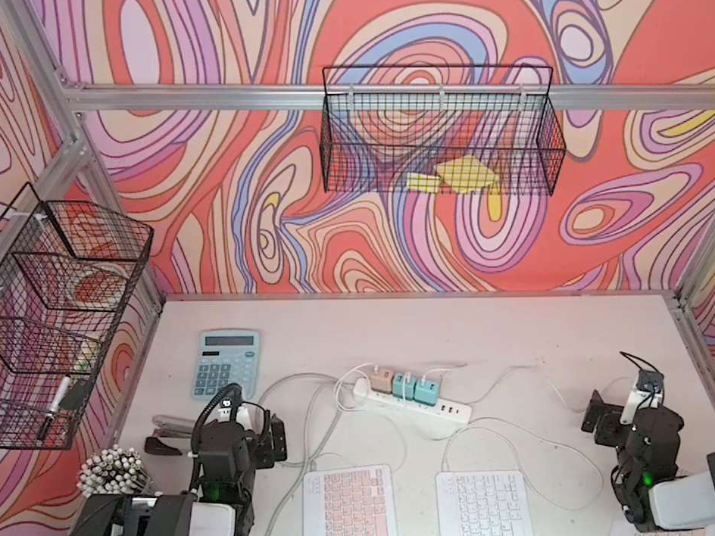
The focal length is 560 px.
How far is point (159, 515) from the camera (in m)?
0.499
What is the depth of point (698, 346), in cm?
119.2
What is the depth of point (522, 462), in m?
0.981
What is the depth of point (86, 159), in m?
0.963
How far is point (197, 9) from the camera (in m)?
0.834
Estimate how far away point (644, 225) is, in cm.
114.3
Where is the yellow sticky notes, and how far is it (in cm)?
(467, 172), 92.6 cm
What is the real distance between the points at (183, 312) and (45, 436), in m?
0.572
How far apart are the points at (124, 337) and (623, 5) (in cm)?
108.5
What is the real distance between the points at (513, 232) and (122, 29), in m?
0.773
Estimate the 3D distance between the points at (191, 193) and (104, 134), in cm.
17.0
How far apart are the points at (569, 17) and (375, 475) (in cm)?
79.2
